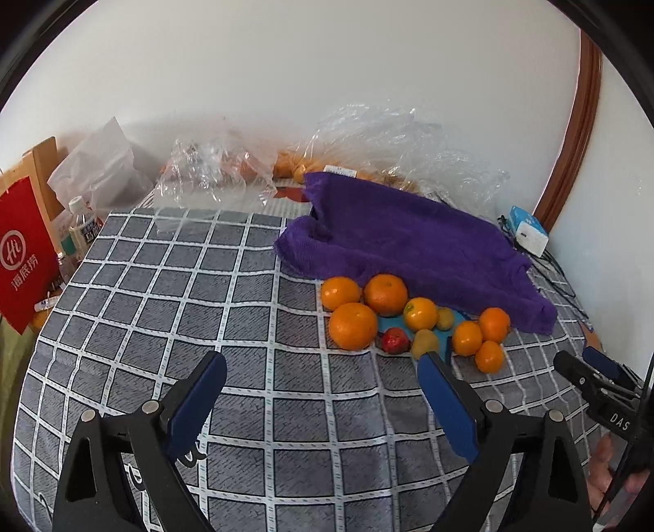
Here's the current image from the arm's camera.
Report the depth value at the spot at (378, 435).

14.7 cm

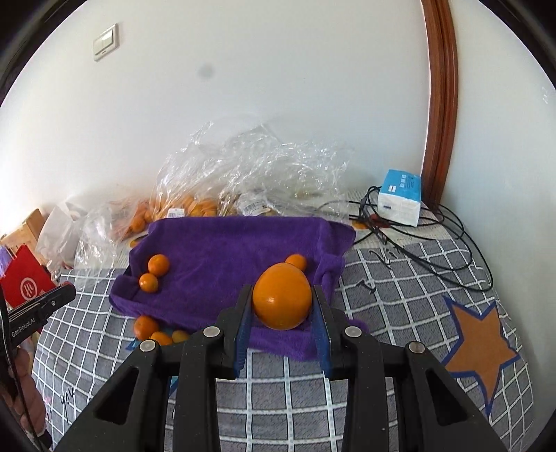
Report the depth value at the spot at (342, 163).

39.9 cm

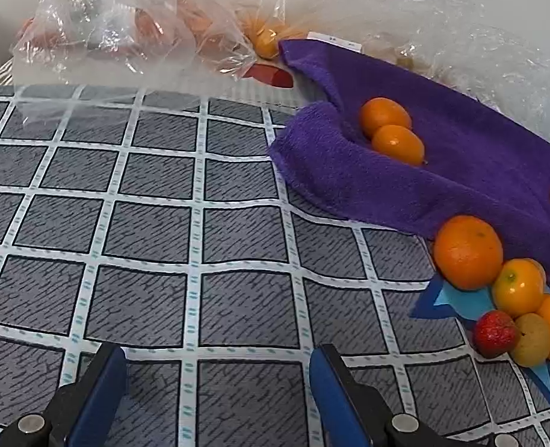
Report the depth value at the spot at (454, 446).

7.0 cm

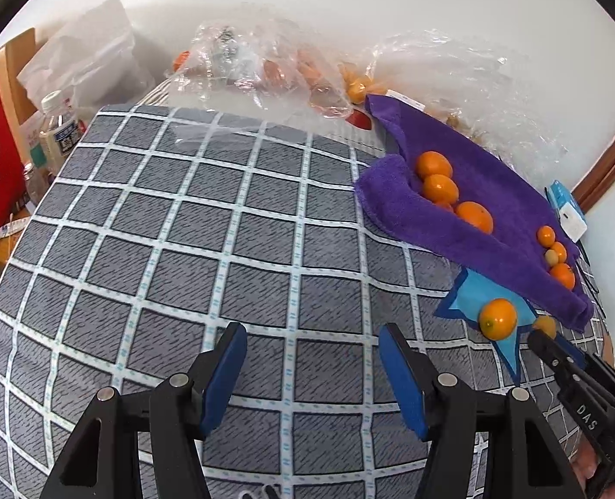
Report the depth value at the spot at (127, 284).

12.1 cm

